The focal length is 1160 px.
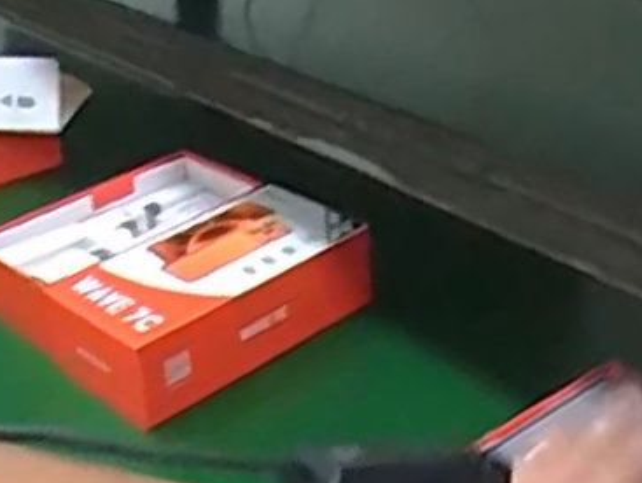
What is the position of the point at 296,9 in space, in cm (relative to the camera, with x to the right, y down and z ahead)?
(-4.1, -37.7, 190.0)

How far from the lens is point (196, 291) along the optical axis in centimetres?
66.3

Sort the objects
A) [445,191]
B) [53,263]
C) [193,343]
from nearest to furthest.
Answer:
[193,343] → [53,263] → [445,191]

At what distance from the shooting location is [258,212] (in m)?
0.733

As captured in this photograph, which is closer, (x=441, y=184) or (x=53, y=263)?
(x=53, y=263)

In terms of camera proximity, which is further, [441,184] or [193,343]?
[441,184]

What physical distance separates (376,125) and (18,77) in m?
0.298

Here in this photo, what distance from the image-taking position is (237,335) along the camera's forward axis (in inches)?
26.16

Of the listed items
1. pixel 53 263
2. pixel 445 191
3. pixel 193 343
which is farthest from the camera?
pixel 445 191

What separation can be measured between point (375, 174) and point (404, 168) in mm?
23

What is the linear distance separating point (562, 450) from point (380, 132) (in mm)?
523

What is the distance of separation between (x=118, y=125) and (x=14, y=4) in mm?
331

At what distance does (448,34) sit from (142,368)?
112.3cm

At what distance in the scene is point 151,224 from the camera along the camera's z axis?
80.1 centimetres

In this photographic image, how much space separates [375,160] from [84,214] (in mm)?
237

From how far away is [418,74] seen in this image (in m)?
1.688

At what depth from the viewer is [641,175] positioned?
1330 millimetres

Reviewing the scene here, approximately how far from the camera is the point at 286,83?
1.062 metres

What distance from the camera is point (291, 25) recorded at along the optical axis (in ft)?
6.244

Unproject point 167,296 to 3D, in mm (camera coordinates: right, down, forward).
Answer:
(-87, 31, 649)

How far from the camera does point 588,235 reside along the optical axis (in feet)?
2.635

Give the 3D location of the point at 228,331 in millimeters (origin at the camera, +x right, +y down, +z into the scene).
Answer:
(-53, 51, 658)
